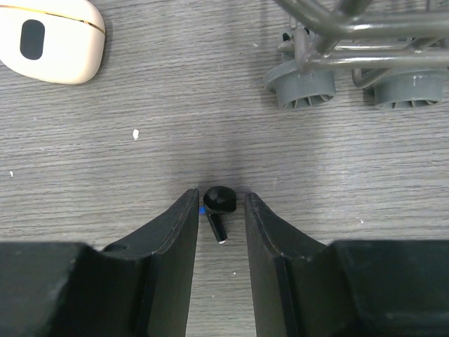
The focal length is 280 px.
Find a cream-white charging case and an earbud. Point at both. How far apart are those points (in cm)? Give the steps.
Cream-white charging case: pixel (52, 38), depth ≈ 13.3 cm
Earbud: pixel (220, 198), depth ≈ 14.5 cm
Difference in the image plane ≈ 11.4 cm
Depth difference = 14.5 - 13.3 = 1.2 cm
Distance = √(difference in the image plane² + depth difference²) = √(11.4² + 1.2²) = 11.5 cm
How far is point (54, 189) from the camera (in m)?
0.16
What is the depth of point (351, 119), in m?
0.15
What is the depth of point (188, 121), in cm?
15.3
